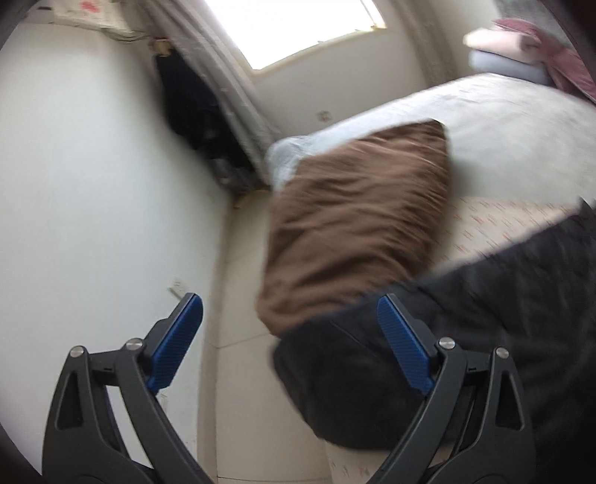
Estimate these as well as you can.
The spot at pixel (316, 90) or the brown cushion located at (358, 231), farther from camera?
The spot at pixel (316, 90).
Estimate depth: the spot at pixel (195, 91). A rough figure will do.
135 centimetres.
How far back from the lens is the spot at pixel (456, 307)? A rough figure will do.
22 centimetres.
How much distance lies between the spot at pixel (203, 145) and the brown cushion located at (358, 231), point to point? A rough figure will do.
161 centimetres.
